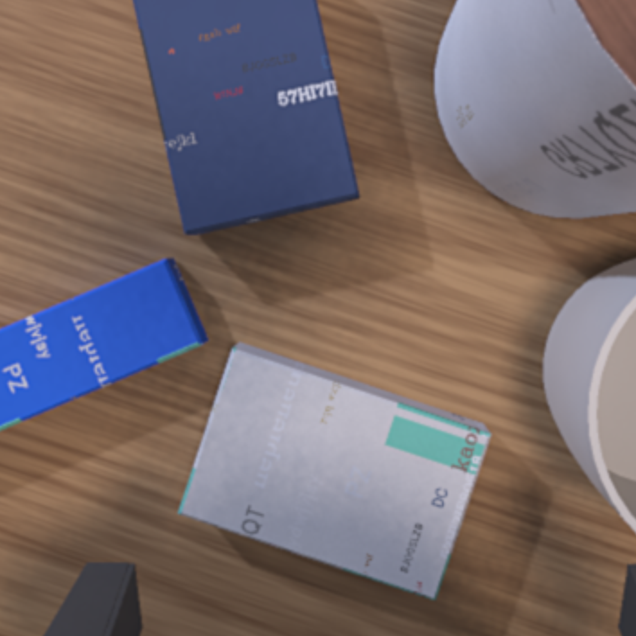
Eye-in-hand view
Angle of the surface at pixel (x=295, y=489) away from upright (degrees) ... 90 degrees
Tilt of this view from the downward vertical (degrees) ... 6 degrees
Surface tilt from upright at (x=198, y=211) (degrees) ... 90 degrees
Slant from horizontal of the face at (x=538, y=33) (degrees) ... 90 degrees
